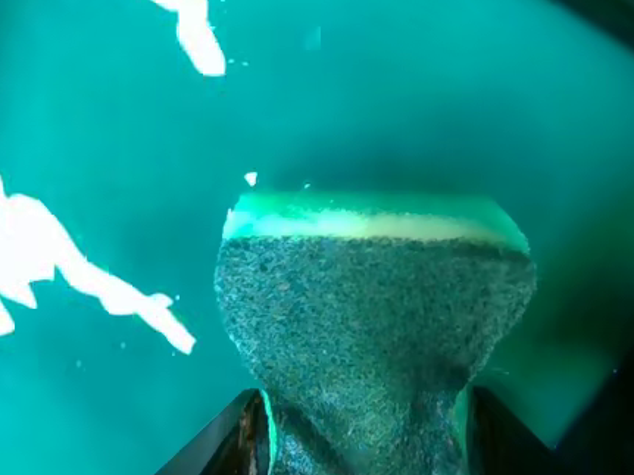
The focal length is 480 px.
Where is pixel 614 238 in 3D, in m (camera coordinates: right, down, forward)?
(0.068, 0.000, 0.102)

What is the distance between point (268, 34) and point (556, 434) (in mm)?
120

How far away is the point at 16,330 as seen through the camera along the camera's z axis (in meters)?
0.121

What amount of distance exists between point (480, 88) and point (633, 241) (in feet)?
0.166

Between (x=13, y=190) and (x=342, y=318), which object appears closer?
(x=342, y=318)

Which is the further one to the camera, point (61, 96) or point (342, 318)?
point (61, 96)

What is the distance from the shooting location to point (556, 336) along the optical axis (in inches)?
4.35

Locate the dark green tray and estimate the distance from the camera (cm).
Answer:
(515, 99), 9.6 cm

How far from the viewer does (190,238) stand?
0.111 metres

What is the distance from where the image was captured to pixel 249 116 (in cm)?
10.2

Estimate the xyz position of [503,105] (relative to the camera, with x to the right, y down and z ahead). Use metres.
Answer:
(0.039, -0.028, 0.097)

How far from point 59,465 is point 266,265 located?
97 mm

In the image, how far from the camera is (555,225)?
10.3 cm

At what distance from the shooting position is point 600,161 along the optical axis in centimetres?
9.8

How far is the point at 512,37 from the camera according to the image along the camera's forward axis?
0.304 feet

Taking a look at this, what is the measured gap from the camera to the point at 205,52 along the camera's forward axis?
0.099m

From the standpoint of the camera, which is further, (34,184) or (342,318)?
(34,184)

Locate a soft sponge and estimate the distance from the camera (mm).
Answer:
(377,318), 81 mm

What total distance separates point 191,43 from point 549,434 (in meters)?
0.127
